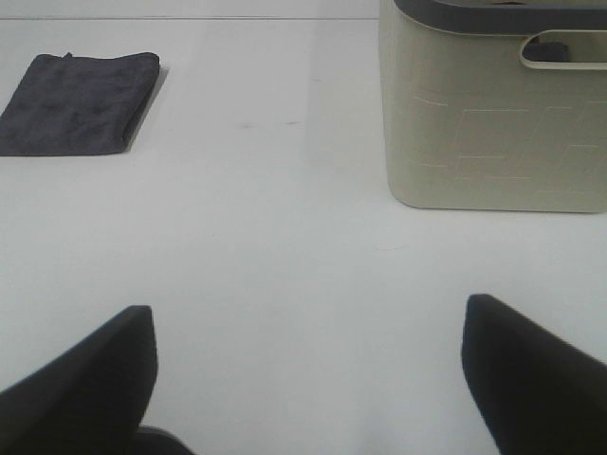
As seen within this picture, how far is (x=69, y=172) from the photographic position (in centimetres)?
50.1

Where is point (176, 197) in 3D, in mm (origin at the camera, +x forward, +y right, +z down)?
(472, -126, -14)

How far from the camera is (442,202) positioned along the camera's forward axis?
434mm

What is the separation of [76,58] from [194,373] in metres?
0.448

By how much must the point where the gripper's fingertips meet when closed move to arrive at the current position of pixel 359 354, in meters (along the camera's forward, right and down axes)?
(0.242, 0.043, 0.078)

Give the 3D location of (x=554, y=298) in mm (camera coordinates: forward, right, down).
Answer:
(385, 201, 70)

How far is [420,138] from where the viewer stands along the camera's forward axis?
0.375 meters

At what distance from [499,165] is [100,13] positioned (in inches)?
24.23

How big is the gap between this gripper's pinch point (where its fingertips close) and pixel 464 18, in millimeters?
241

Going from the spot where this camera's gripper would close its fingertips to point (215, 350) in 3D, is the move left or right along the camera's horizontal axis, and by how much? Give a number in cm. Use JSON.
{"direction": "left", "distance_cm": 6.8}

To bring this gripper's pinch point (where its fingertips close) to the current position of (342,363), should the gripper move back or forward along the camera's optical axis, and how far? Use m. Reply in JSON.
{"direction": "forward", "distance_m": 0.238}

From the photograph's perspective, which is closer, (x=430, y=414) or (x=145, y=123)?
(x=430, y=414)

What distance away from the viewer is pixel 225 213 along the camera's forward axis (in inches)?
17.96

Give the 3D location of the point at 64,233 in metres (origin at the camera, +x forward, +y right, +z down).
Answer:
(0.449, -0.224, 0.021)

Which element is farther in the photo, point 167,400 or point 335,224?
point 335,224

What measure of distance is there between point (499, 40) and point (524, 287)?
0.203 metres

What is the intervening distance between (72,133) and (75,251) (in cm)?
15.1

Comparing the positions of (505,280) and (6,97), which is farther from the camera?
(6,97)

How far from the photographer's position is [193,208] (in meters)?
0.462

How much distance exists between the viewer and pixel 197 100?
1.871 feet

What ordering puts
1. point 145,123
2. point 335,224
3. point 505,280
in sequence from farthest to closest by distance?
point 145,123 > point 335,224 > point 505,280

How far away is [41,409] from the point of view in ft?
0.242

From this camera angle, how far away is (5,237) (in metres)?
0.449

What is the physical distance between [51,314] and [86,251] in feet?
0.207

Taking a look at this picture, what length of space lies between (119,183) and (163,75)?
18.7 centimetres

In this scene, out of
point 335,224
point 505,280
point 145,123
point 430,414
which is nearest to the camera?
point 430,414

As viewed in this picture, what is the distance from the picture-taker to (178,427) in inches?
13.18
